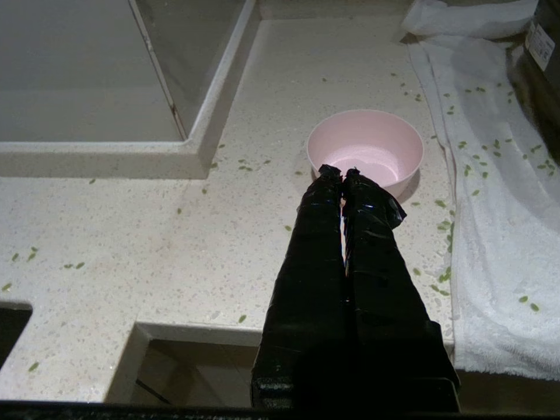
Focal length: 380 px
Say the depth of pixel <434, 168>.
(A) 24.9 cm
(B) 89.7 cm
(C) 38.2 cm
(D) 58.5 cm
(C) 38.2 cm
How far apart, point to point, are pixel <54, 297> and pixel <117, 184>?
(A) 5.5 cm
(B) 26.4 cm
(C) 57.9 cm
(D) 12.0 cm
(D) 12.0 cm
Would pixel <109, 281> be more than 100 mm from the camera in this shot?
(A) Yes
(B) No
(A) Yes
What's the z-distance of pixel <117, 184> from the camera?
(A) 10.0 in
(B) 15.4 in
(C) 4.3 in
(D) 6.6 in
(B) 15.4 in
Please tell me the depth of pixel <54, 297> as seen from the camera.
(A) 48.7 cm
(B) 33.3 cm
(B) 33.3 cm
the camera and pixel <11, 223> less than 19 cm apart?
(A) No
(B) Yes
(A) No
